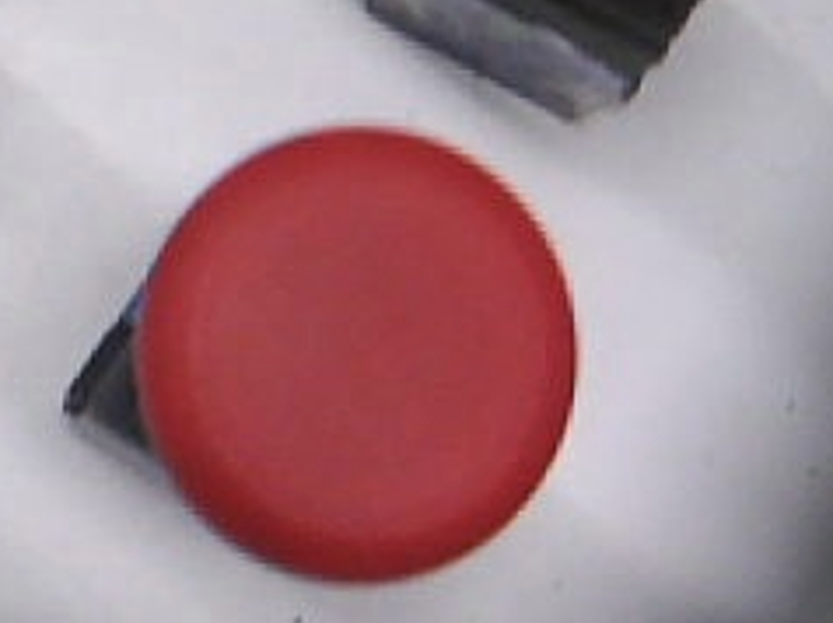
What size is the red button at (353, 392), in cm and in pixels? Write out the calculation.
Actual size ≈ 3.8 cm
Edges: (353, 131), (353, 579)
Size in pixels = 579 - 131 = 448 px
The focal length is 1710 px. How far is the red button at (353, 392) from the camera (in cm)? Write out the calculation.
Distance from the camera = focal length · actual size / size in pixels = 1710 · 3.8 / 448 = 14.5 cm
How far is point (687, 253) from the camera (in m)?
0.234
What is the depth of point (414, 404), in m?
0.145
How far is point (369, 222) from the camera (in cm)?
14.6
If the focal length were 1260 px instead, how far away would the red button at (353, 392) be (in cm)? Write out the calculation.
Distance from the camera = focal length · actual size / size in pixels = 1260 · 3.8 / 448 = 10.7 cm
